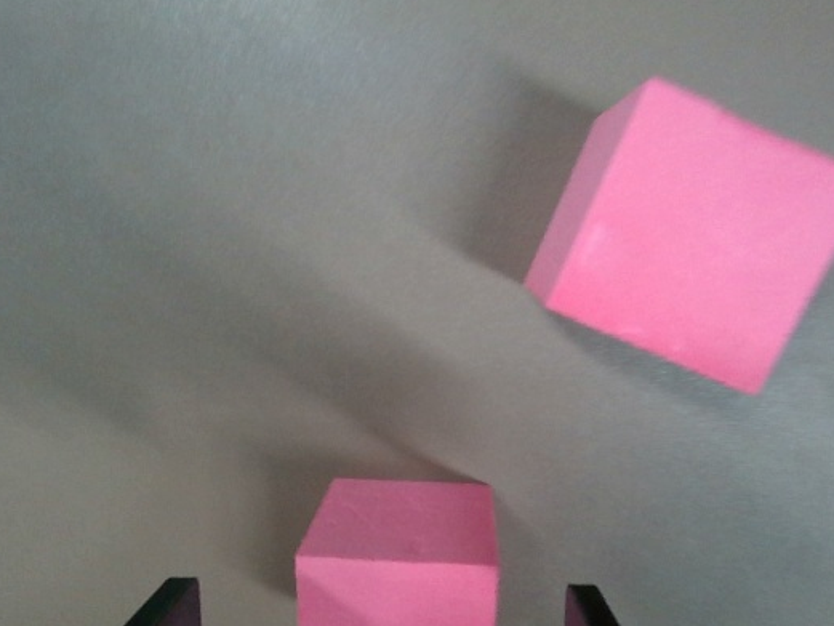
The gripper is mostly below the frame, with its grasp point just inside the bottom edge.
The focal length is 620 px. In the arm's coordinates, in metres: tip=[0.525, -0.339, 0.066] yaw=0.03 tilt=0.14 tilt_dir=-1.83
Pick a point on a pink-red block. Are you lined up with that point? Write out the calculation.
Pink-red block: pixel (397, 623)
Spot straight below the gripper: (389, 583)
Gap right in the picture ~ 0.002 m
Gap up in the picture ~ -0.013 m
Picture right, in the arm's axes = (cos(yaw), sin(yaw)) = (cos(0.03), sin(0.03)) = (1.000, 0.030)
Picture up, in the arm's axes = (-sin(yaw), cos(yaw)) = (-0.030, 1.000)
Move = gap right * picture right + gap up * picture up = 0.002 * (1.000, 0.030) + (-0.013) * (-0.030, 1.000) = (0.002, -0.013) m
Target = tip + move = (0.525, -0.339) + (0.002, -0.013) = (0.527, -0.352) m
Length of the move = sqrt(0.002**2 + (-0.013)**2) = 0.013 m
Lined up (within 0.02 m)? 0.013 < 0.02, so yes
